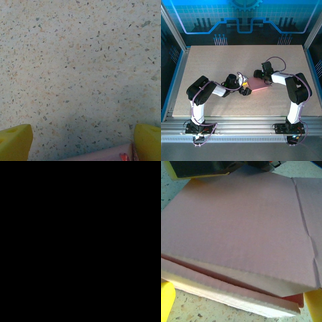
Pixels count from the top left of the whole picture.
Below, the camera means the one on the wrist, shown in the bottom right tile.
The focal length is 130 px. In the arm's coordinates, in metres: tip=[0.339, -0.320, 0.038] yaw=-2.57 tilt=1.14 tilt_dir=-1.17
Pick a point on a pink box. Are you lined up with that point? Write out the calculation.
Pink box: pixel (237, 228)
Going straight down, the gripper lands at: (239, 289)
Gap right in the picture ≈ -0.013 m
Gap up in the picture ≈ 0.028 m
Picture right, in the arm's axes = (cos(yaw), sin(yaw)) = (cos(-2.57), sin(-2.57)) = (-0.841, -0.541)
Picture up, in the arm's axes = (-sin(yaw), cos(yaw)) = (0.541, -0.841)
Move = gap right × picture right + gap up × picture up = -0.013 × (-0.841, -0.541) + 0.028 × (0.541, -0.841) = (0.026, -0.017) m
New position = tip + move = (0.339, -0.320) + (0.026, -0.017) = (0.365, -0.337) m
Length of the move = √(0.026² + (-0.017)²) = 0.031 m
Lined up (within 0.02 m)? 0.031 ≥ 0.02, so no
